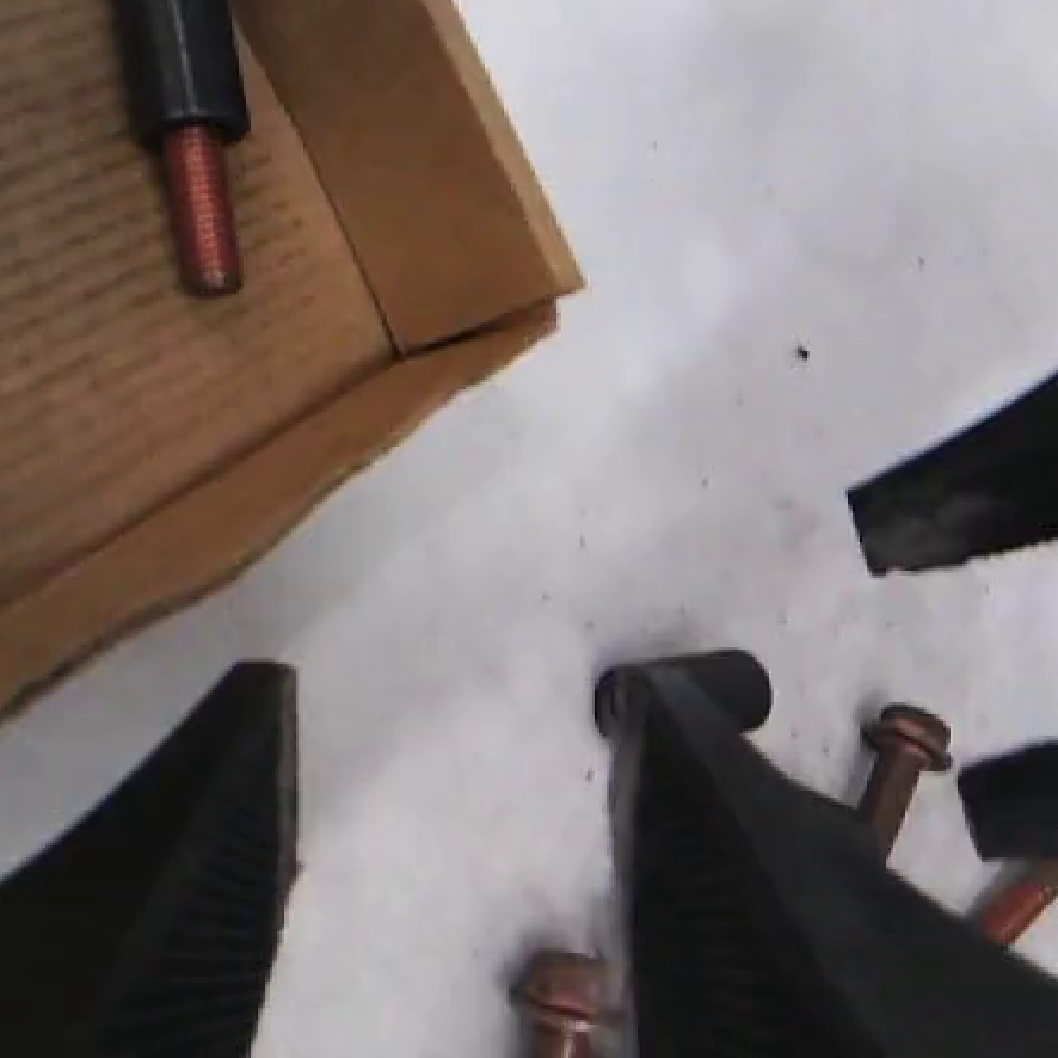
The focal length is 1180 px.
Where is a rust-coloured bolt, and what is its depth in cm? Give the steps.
Pixel: (911, 736)
Edges: (859, 815), (930, 713)
Apparent span = √((930 − 859)² + (815 − 713)²) = 124 px
Physical span ≈ 2.9 cm
Depth = focal length × physical span / apparent span = 1180 × 2.9 / 124 = 27.6 cm
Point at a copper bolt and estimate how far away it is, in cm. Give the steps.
Pixel: (194, 149)
Edges: (189, 125), (213, 293)
Apparent span = √((213 − 189)² + (293 − 125)²) = 170 px
Physical span ≈ 2.5 cm
Depth = focal length × physical span / apparent span = 1180 × 2.5 / 170 = 17.4 cm
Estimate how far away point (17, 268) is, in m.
0.166
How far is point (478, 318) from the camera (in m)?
0.195
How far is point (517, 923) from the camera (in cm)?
20.7
